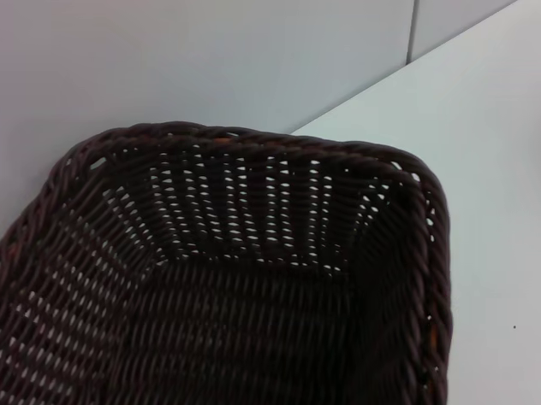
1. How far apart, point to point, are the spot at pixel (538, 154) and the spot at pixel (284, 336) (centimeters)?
21.2 cm
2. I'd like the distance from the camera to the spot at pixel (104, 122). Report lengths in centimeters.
30.6 cm
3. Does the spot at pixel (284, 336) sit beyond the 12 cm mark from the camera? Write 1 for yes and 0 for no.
1
